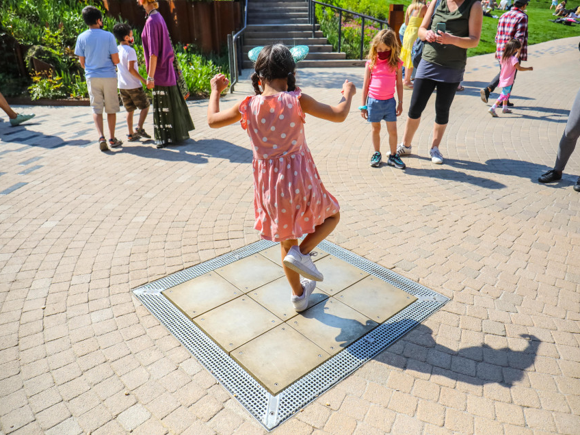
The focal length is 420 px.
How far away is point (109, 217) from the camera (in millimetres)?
4658

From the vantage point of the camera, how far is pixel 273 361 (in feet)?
8.95

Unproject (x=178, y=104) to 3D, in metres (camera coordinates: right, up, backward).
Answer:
(-1.74, 1.76, -6.66)

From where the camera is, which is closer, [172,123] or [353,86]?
[353,86]

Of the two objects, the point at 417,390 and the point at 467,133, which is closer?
the point at 417,390

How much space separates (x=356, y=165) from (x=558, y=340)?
367 centimetres

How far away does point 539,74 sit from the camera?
487 inches

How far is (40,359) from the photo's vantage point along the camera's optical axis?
2773 millimetres

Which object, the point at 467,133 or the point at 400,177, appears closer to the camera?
the point at 400,177

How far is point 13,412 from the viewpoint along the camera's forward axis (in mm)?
2414

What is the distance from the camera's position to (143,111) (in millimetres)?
6857

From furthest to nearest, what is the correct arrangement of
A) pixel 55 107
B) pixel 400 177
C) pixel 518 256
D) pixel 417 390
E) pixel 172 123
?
pixel 55 107, pixel 172 123, pixel 400 177, pixel 518 256, pixel 417 390

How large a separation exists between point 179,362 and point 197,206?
240 centimetres

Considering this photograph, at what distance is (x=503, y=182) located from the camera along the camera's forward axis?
5393 millimetres

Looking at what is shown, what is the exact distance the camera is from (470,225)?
14.3 ft

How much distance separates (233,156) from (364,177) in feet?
6.80

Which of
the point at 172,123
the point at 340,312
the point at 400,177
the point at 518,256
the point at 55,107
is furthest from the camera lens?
the point at 55,107

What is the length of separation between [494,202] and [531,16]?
80.2 ft

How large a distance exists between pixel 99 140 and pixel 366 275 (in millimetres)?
5044

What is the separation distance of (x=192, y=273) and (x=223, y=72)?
900 centimetres

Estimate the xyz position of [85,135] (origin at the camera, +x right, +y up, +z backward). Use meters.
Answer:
(-3.58, 1.43, -7.50)

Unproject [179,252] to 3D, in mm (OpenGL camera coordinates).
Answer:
(-1036, -324, -3989)

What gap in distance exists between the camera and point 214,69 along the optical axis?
10.8m
